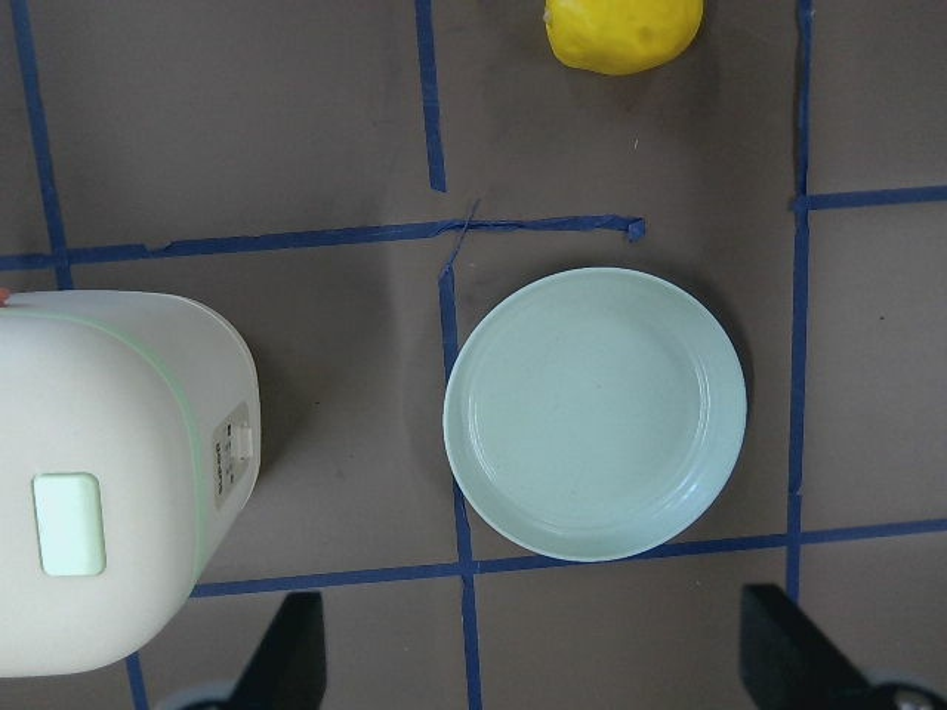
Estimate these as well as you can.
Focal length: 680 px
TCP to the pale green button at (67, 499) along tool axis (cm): 11.9
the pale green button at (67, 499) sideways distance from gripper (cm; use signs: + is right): -18.0
